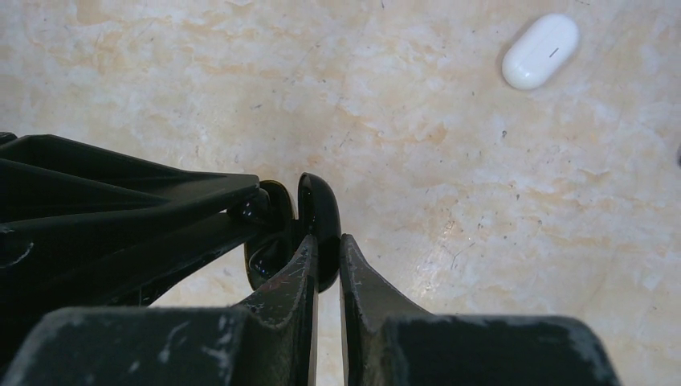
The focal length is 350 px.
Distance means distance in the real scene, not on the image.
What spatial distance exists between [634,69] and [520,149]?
0.115 m

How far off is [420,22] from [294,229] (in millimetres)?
247

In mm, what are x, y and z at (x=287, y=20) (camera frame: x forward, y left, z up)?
(316, 49, 160)

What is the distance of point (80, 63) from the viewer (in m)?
0.333

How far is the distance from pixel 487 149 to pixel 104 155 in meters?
0.281

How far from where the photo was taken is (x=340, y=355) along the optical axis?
0.320 m

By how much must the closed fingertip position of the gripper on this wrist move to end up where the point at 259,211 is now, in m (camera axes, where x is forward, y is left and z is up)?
(-0.007, 0.029, 0.014)

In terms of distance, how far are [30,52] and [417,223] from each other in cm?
40.8

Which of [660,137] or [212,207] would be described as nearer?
[212,207]

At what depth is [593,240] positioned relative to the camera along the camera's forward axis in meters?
0.299

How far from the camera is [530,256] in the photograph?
0.997 ft

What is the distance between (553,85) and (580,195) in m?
0.098

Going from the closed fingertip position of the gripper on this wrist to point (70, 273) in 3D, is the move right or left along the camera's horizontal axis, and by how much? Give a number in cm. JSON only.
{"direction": "left", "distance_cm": 6.6}

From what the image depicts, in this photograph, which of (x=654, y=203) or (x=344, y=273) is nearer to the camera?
(x=344, y=273)

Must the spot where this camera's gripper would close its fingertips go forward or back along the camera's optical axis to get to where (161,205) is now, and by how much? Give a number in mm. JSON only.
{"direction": "back", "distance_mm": 38}

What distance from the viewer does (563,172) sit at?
0.300 metres

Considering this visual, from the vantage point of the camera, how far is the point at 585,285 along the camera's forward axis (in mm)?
301

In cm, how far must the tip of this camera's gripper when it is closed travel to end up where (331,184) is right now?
17.0

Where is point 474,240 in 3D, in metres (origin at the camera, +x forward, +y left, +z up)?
(0.307, -0.118, -0.040)

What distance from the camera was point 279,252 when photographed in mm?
149

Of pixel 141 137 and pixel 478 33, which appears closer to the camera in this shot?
pixel 478 33

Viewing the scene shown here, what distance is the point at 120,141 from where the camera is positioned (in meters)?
0.331

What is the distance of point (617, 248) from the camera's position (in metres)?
0.298

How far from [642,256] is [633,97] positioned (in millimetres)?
136

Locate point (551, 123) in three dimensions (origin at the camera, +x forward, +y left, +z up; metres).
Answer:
(0.300, -0.183, 0.063)
